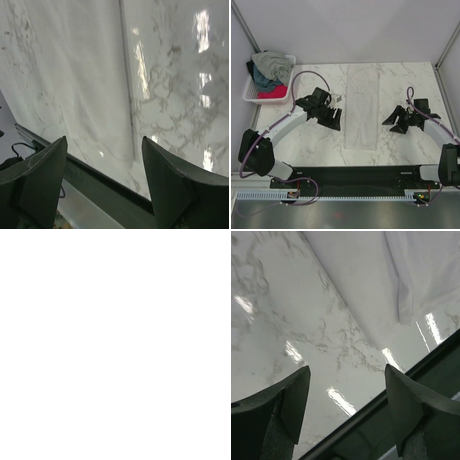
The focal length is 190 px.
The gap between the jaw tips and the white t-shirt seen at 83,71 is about 14.7 centimetres.
